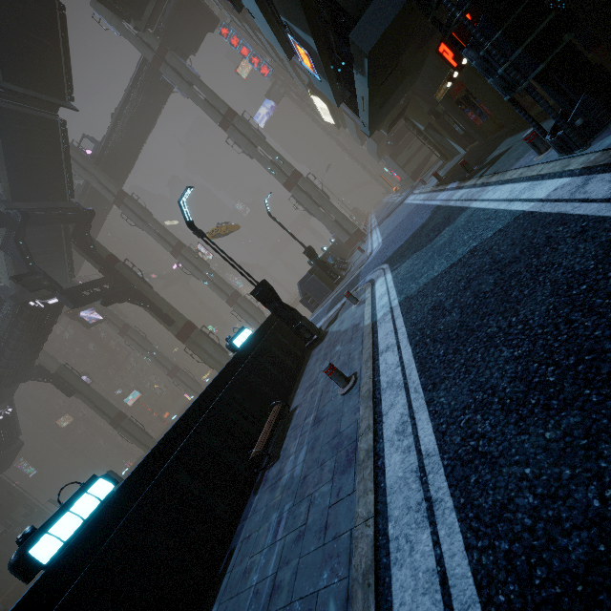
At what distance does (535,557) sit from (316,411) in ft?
15.4

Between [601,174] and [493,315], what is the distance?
262 cm

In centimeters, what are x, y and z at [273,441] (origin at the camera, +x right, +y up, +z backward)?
(-75, -317, -712)

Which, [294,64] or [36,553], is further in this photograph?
[294,64]

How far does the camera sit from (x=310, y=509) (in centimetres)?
393

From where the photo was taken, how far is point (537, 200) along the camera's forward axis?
16.9ft

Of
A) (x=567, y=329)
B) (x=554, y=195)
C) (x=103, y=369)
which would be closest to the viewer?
(x=567, y=329)

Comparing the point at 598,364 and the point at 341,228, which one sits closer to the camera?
the point at 598,364

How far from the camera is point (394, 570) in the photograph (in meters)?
2.44

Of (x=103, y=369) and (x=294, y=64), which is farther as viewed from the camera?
(x=103, y=369)

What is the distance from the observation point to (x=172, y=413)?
240ft

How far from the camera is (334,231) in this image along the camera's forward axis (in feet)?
108

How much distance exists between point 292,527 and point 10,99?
98.4ft

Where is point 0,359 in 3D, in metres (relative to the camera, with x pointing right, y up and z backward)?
(-27.10, -4.79, -27.14)

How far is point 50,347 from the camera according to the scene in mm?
73062

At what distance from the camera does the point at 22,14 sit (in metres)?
18.7

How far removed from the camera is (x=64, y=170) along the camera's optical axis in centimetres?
2406

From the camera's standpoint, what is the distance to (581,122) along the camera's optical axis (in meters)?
4.87

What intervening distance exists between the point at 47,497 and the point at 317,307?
335ft

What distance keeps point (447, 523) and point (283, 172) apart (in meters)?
33.7

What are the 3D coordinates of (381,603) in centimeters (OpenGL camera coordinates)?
(58, -226, -232)

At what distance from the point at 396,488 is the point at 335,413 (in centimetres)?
245

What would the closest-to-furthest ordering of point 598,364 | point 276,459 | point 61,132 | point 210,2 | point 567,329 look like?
point 598,364 → point 567,329 → point 276,459 → point 61,132 → point 210,2
